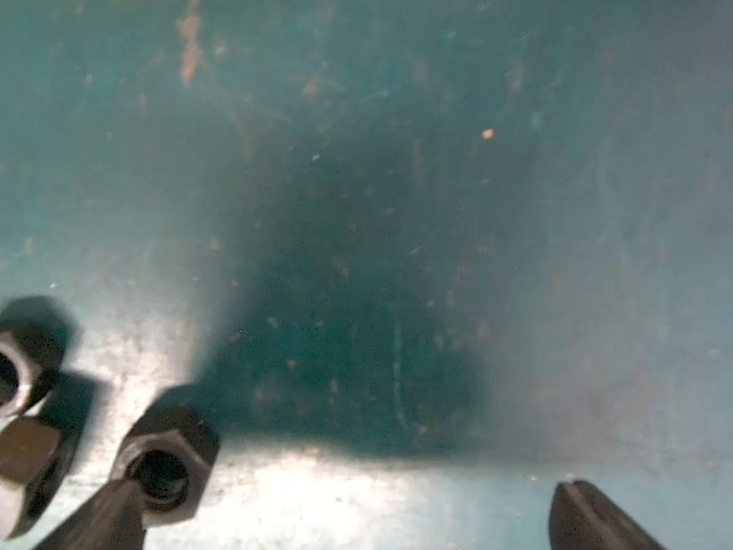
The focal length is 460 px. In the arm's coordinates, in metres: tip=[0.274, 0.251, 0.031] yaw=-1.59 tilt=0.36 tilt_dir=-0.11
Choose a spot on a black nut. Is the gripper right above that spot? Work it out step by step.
Black nut: at (2, 374)
Going straight down, the gripper lands at: (335, 462)
Error right in the picture ≈ -0.077 m
Error up in the picture ≈ 0.023 m
Picture right, in the arm's axes = (cos(yaw), sin(yaw)) = (cos(-1.59), sin(-1.59)) = (-0.019, -1.000)
Picture up, in the arm's axes = (-sin(yaw), cos(yaw)) = (1.000, -0.019)
Move = error right × picture right + error up × picture up = -0.077 × (-0.019, -1.000) + 0.023 × (1.000, -0.019) = (0.024, 0.077) m
Goal = tip + move = (0.274, 0.251) + (0.024, 0.077) = (0.298, 0.328) m
Length of the move = √(0.024² + 0.077²) = 0.081 m
Lined up (within 0.02 m)? 0.081 ≥ 0.02, so no
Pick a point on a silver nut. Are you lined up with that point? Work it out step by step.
Silver nut: at (11, 487)
Going straight down, the gripper lands at: (335, 462)
Error right in the picture ≈ -0.065 m
Error up in the picture ≈ 0.008 m (measured in the arm's xy plane; from this camera angle, the point appears below the landing spot)
Picture right, in the arm's axes = (cos(yaw), sin(yaw)) = (cos(-1.59), sin(-1.59)) = (-0.019, -1.000)
Picture up, in the arm's axes = (-sin(yaw), cos(yaw)) = (1.000, -0.019)
Move = error right × picture right + error up × picture up = -0.065 × (-0.019, -1.000) + 0.008 × (1.000, -0.019) = (0.009, 0.065) m
Goal = tip + move = (0.274, 0.251) + (0.009, 0.065) = (0.283, 0.316) m
Length of the move = √(0.009² + 0.065²) = 0.066 m
Lined up (within 0.02 m)? 0.066 ≥ 0.02, so no
